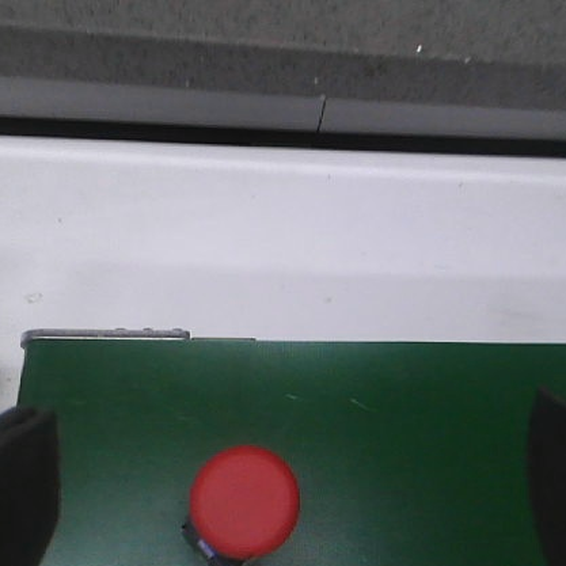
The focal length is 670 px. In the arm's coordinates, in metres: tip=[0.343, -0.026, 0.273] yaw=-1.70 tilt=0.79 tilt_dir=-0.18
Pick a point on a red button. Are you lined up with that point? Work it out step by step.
Red button: pixel (246, 506)
Spot straight below the gripper: (262, 544)
Error right in the image ≈ -0.007 m
Error up in the image ≈ 0.011 m
Image right, in the arm's axes = (cos(yaw), sin(yaw)) = (cos(-1.70), sin(-1.70)) = (-0.129, -0.992)
Image up, in the arm's axes = (-sin(yaw), cos(yaw)) = (0.992, -0.129)
Move = error right × image right + error up × image up = -0.007 × (-0.129, -0.992) + 0.011 × (0.992, -0.129) = (0.012, 0.006) m
New position = tip + move = (0.343, -0.026) + (0.012, 0.006) = (0.355, -0.020) m
Distance to move = √(0.012² + 0.006²) = 0.013 m
Lined up (within 0.02 m)? 0.013 < 0.02, so yes
